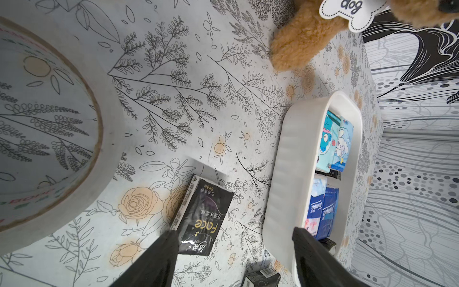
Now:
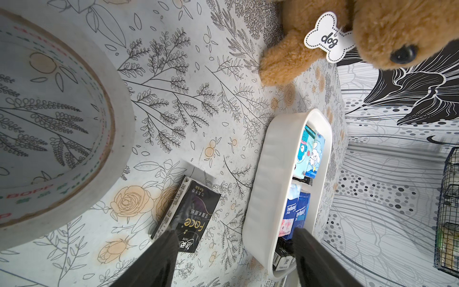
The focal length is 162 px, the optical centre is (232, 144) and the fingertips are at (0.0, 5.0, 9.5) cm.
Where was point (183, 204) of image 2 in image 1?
[192, 205]
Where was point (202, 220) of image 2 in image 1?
[214, 221]
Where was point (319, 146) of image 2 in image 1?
[347, 134]
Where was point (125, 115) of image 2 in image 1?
[113, 111]
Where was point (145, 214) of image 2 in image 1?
[154, 215]
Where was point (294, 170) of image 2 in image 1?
[317, 163]
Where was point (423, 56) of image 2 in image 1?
out of view
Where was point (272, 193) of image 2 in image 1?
[292, 190]
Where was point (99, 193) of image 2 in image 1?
[91, 195]
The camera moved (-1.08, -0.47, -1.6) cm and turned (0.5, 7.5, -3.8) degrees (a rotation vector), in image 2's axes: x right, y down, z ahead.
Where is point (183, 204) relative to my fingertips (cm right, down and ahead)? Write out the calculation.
Same point in image 1: (192, 205)
Lens distortion: small
With the camera's turn undone = (192, 205) rotated by (-0.5, -7.5, 3.8) degrees = (164, 206)
Shift in x = 164 - 183 = -19 px
Pixels from centre = 164 - 232 = -68 px
Depth = (focal length * move right - pixels from centre * move ahead) / shift = (162 * (-1.08) - (-68) * (-1.6)) / (-19) = (-174.96 - 108.8) / (-19) = -283.76 / (-19) = 14.9 cm
Right of the camera ~ -4.5 cm
Down from the camera ~ 5.2 cm
Offset = (right, down, depth) - fingertips = (-4.5, 5.2, 14.9) - (0.0, 5.0, 9.5) = (-4.5, 0.2, 5.4) cm
Is that point where the fingertips would close? no
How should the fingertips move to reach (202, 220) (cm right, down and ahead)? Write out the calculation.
Same point in image 1: (214, 221)
Lens distortion: small
With the camera's turn undone = (214, 221) rotated by (-0.5, -7.5, 3.8) degrees = (187, 223)
Shift in x = 187 - 202 = -15 px
Pixels from centre = 187 - 232 = -45 px
Depth = (focal length * move right - pixels from centre * move ahead) / shift = (162 * (-1.08) - (-45) * (-1.6)) / (-15) = (-174.96 - 72) / (-15) = -246.96 / (-15) = 16.5 cm
Right of the camera ~ -3.0 cm
Down from the camera ~ 7.2 cm
Offset = (right, down, depth) - fingertips = (-3.0, 7.2, 16.5) - (0.0, 5.0, 9.5) = (-3.0, 2.2, 7.0) cm
Is that point where the fingertips would close? no
